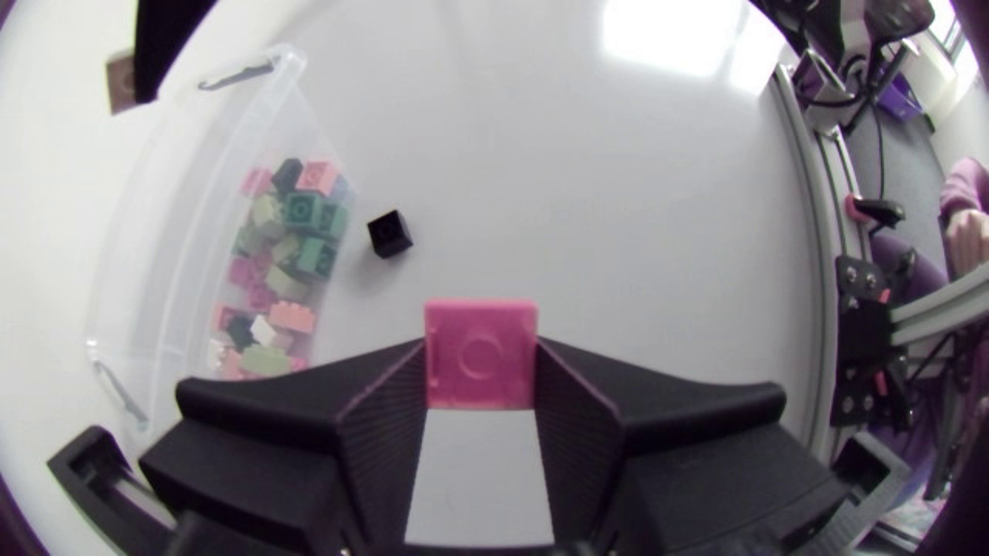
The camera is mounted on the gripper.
> How much is the width of the black brick seen at x=391, y=232?
(a) 6 cm
(b) 4 cm
b
> Tell me which of the red brick seen at x=481, y=354 and the black brick seen at x=391, y=232 sits nearer to the lens.
(a) the red brick
(b) the black brick
a
